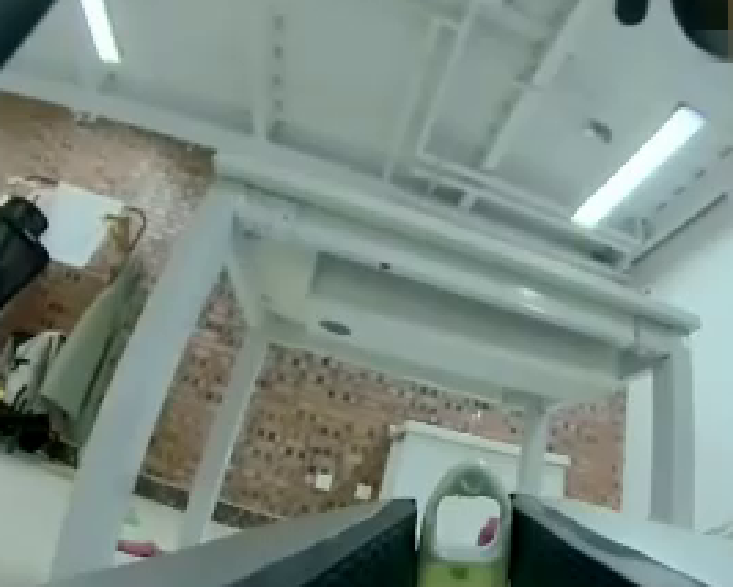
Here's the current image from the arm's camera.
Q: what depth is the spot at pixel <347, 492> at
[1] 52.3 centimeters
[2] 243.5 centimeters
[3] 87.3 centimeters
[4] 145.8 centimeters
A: 2
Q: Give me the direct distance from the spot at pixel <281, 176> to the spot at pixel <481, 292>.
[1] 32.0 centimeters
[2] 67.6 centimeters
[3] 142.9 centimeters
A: 1
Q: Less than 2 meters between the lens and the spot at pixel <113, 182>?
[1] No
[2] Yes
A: 1
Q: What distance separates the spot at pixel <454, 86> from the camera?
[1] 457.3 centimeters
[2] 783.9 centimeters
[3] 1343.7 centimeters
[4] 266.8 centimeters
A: 4
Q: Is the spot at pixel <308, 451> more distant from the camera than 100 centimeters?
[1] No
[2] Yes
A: 2
